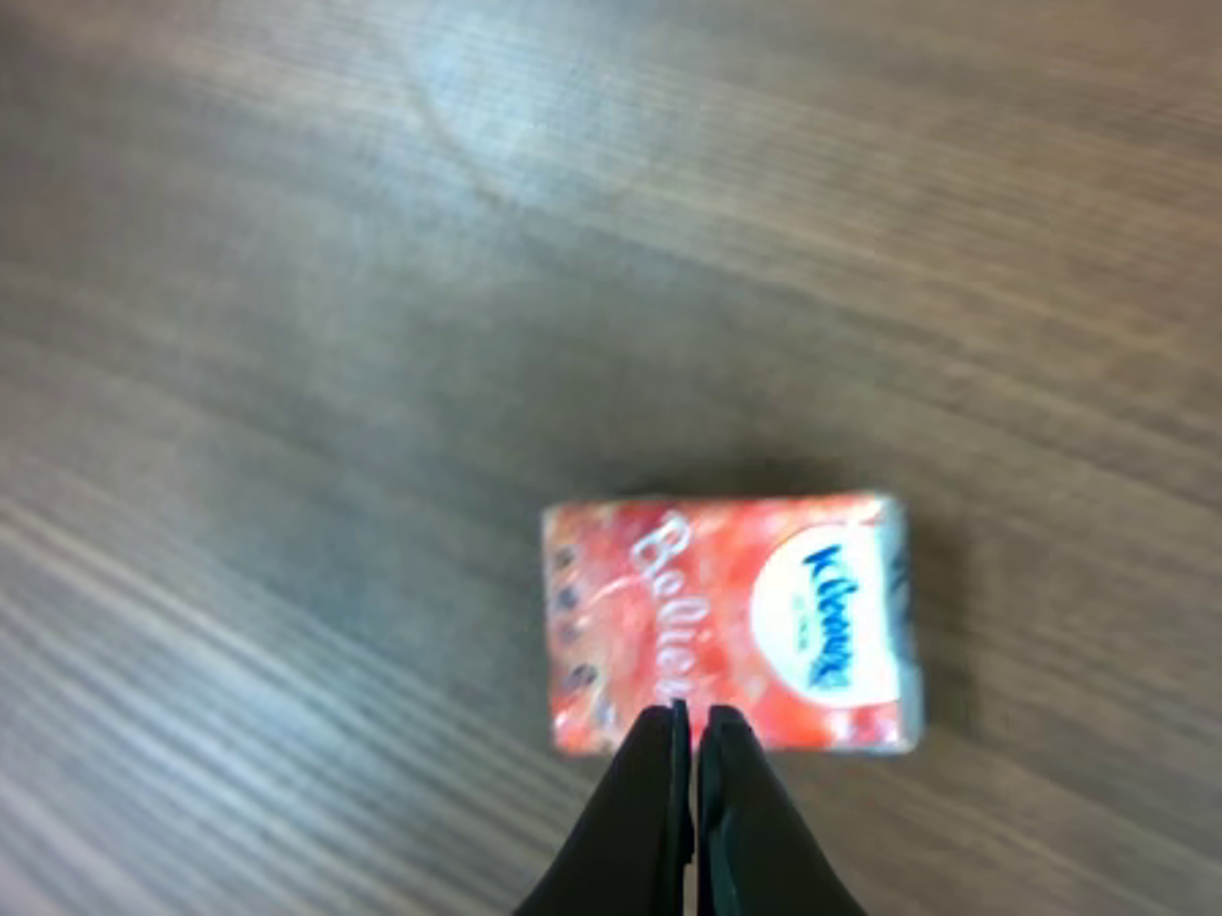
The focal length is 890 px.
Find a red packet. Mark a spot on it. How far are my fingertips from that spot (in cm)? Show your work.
Where the fingertips would meet: pixel (689, 746), depth ≈ 9.5 cm
Red packet: pixel (728, 600), depth ≈ 16.8 cm
Ahead = object depth - fingertip depth = 16.8 - 9.5 = 7.3 cm
Right of the fingertips ≈ 0.7 cm
Down from the fingertips ≈ -0.1 cm
Distance = √(ahead² + right² + down²) = √(7.3² + 0.7² + (-0.1)²) = 7.3 cm
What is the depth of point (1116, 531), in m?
0.182
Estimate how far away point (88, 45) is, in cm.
26.2
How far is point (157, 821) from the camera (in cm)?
24.4
